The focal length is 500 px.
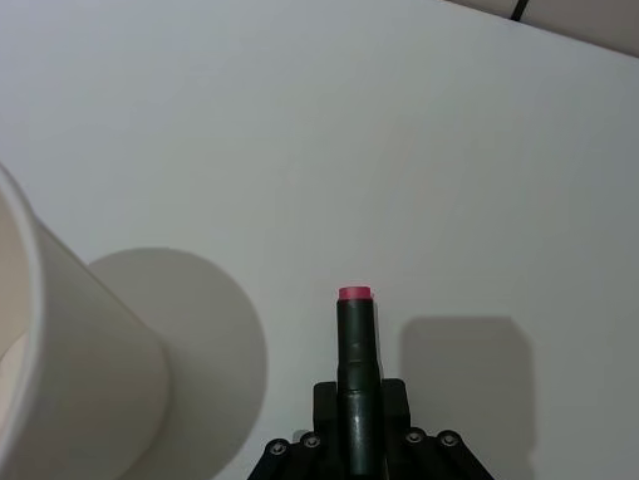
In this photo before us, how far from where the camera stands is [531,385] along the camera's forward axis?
19.1 cm

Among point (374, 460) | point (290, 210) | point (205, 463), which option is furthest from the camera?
point (290, 210)

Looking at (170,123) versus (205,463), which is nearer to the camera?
(205,463)

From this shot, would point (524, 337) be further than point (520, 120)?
No

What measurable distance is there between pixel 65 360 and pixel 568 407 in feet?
0.589

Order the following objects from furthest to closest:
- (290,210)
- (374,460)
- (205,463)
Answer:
(290,210)
(205,463)
(374,460)

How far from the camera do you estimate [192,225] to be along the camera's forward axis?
216 millimetres

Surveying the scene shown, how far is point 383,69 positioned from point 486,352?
5.27 inches

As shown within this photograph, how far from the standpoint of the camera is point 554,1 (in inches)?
8.57

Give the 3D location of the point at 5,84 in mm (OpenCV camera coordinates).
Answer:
(-147, -73, 240)

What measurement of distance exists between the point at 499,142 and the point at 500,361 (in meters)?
0.095

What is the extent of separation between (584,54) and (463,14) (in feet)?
0.193

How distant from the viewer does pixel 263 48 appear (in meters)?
0.235

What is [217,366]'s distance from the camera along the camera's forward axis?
0.199 m

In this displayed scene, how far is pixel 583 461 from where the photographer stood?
182 millimetres

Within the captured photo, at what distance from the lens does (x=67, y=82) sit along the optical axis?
238 mm

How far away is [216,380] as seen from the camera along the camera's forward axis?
198 mm

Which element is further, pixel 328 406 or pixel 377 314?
pixel 377 314

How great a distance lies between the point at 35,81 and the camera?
0.786 ft

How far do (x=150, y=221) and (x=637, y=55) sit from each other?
0.775 feet

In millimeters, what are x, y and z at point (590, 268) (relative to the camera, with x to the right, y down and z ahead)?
(115, 12, 203)

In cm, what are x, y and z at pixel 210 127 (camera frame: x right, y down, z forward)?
(-4.9, -5.1, 22.7)

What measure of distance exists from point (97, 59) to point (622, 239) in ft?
0.831
